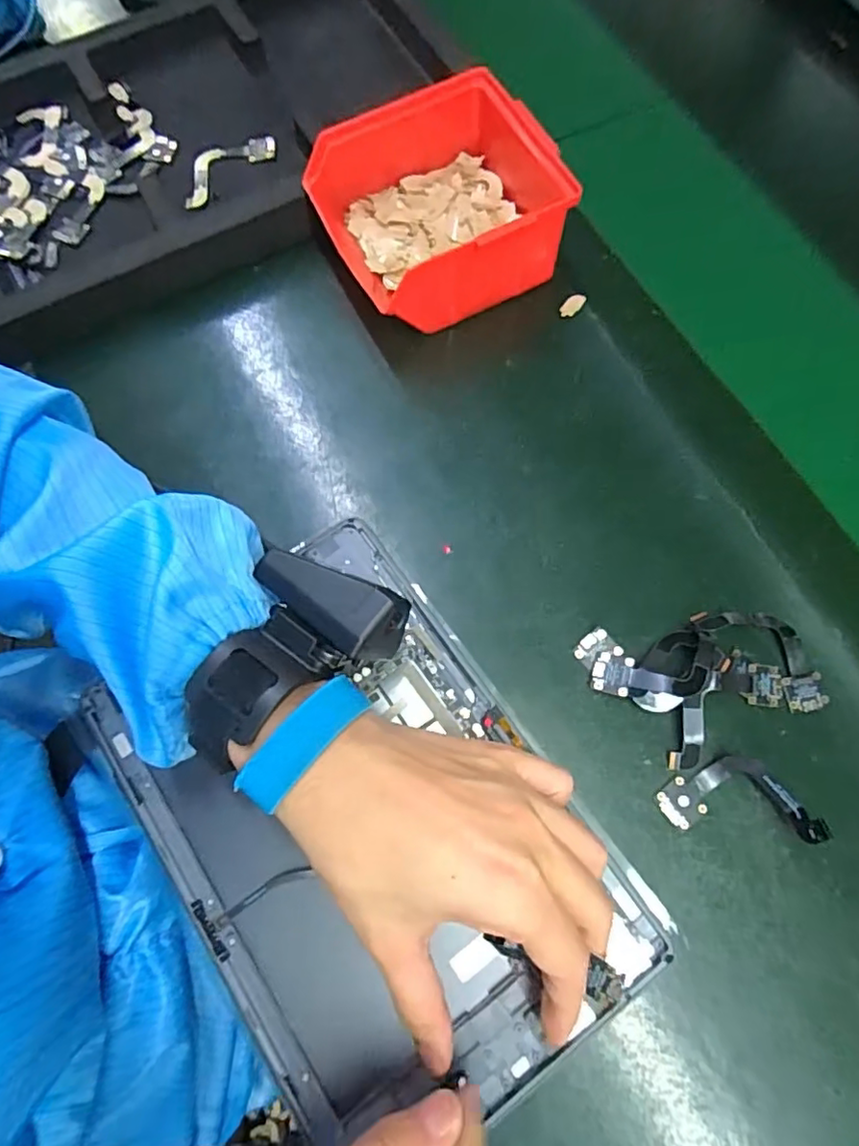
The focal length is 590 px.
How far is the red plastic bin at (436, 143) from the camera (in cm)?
37.9
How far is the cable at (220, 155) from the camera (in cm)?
42.5
